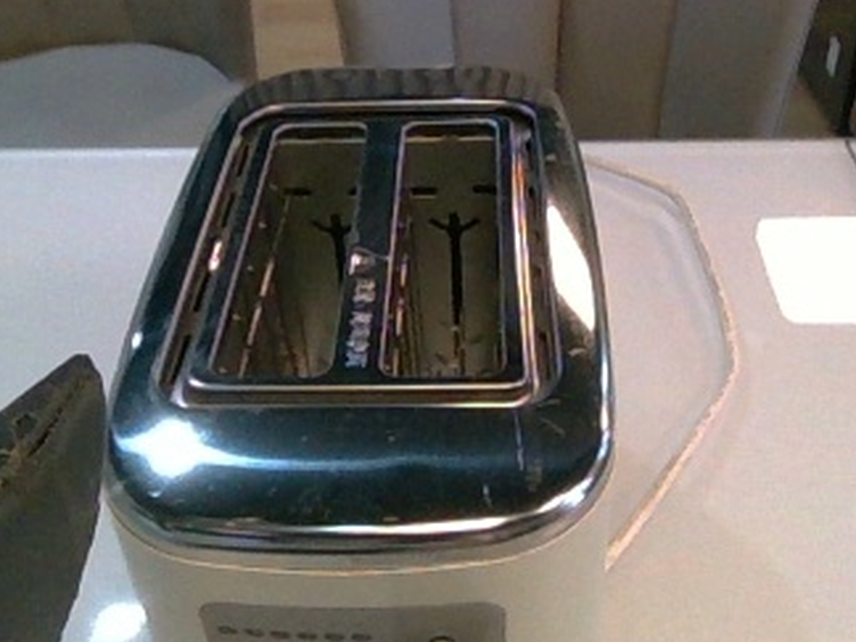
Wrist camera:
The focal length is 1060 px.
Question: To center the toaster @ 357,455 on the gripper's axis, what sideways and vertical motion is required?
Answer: 33 mm to the left and 141 mm down

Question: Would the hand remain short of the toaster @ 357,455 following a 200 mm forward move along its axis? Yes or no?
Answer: no

